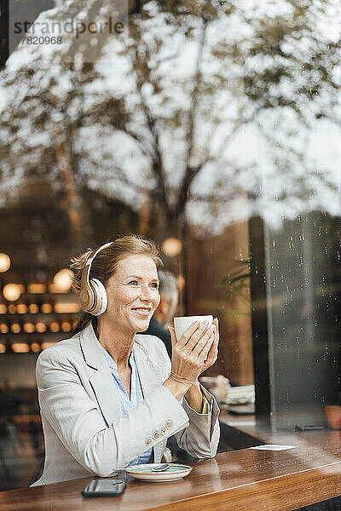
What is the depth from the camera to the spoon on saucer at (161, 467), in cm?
169.6
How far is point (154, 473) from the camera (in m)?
1.629
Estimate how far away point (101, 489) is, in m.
1.527
